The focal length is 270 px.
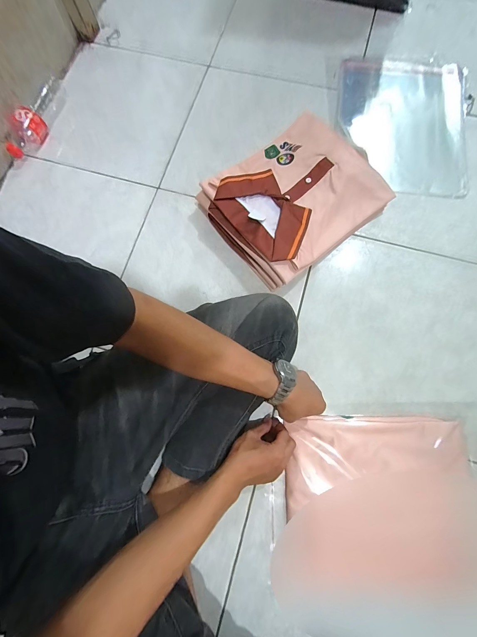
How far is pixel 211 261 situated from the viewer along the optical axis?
0.597m

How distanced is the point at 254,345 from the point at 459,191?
25.00 inches

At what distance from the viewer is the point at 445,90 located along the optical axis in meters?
0.694

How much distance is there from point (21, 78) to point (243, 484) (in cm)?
104.2

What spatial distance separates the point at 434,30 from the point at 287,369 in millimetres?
1034

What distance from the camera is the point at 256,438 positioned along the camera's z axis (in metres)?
0.449

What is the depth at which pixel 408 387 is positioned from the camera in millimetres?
521

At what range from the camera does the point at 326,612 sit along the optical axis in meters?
0.439

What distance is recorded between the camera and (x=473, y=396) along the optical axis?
0.520m

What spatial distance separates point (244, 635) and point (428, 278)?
0.743 metres

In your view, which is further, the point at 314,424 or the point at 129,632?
the point at 314,424

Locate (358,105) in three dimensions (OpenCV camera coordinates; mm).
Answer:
(319, -566, 707)

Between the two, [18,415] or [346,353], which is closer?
[18,415]

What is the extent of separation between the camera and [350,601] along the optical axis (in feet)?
1.426

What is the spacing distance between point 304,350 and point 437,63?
2.873 feet

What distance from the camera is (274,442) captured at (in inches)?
17.52

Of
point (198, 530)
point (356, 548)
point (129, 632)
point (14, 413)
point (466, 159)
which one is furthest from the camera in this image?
point (466, 159)

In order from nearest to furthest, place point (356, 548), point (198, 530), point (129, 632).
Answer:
point (129, 632) → point (198, 530) → point (356, 548)

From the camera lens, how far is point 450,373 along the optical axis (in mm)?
528

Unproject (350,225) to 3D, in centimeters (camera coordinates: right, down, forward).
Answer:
(23.7, -19.6, 56.3)

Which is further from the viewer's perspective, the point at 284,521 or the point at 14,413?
the point at 284,521

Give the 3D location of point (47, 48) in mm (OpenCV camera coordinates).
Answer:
(-512, -720, 712)

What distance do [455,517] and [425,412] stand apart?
0.551 feet
